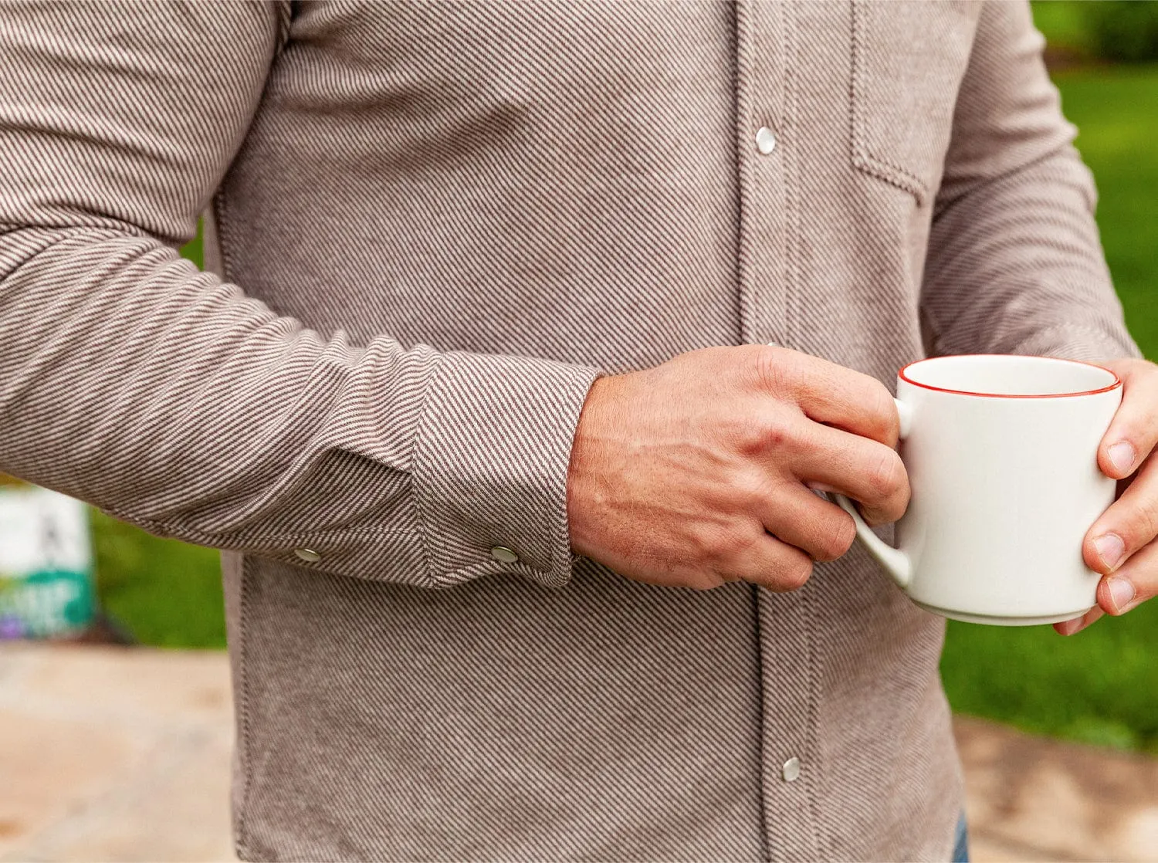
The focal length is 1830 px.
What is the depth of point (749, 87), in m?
0.74
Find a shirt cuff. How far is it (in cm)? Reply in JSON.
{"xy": [497, 466], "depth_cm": 68.2}
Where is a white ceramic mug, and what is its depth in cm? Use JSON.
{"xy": [998, 485], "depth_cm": 68.1}
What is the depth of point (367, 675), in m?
0.78
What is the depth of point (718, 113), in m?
0.74
